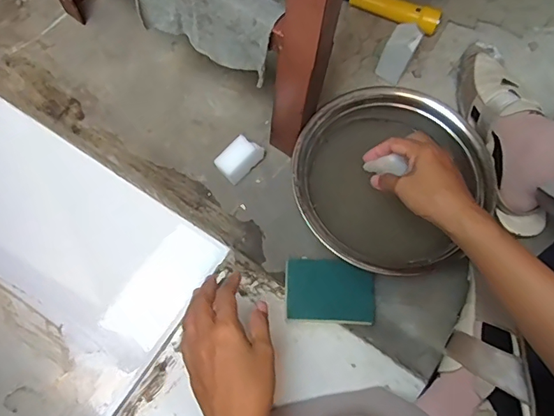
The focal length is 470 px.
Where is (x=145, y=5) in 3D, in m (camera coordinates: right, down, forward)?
(-0.142, -0.218, 0.503)

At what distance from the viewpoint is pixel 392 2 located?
0.675 m

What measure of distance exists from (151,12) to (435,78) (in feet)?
1.316

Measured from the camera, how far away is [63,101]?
631 millimetres

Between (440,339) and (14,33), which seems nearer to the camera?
(440,339)

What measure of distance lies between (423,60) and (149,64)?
1.287 ft

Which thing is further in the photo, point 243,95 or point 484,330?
point 243,95

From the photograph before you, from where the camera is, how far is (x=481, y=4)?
27.77 inches

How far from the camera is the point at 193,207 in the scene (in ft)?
1.936

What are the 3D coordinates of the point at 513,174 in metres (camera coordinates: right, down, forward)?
(0.280, -0.040, 0.551)

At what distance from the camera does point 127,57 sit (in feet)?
2.157

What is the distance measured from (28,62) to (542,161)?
0.674 meters

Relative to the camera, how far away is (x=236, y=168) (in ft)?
1.909

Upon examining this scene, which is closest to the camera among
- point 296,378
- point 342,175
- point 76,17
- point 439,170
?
point 439,170

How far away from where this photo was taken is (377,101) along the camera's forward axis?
585 millimetres

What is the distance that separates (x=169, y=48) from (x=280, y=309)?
398 millimetres

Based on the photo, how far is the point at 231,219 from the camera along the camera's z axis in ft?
1.928

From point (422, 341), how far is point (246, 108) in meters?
0.376

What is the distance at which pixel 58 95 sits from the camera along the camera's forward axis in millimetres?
634

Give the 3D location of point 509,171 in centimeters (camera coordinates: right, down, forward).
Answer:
(27.7, -4.3, 55.6)

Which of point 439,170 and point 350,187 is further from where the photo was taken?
point 350,187

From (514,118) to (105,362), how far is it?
55.6 cm

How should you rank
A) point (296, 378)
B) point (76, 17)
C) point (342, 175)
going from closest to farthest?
point (296, 378) → point (342, 175) → point (76, 17)
